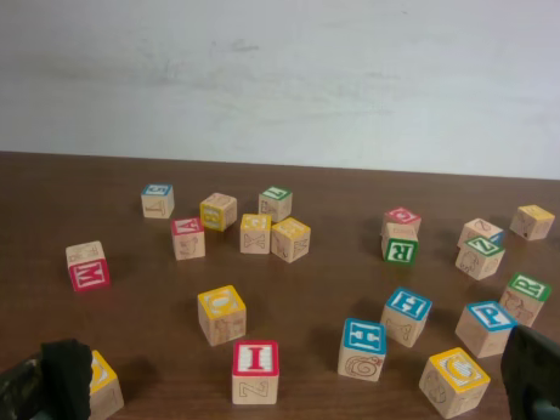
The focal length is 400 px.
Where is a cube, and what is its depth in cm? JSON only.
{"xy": [456, 381], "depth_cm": 25.9}
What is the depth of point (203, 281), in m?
0.38
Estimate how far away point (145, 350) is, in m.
0.30
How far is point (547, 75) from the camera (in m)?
0.56
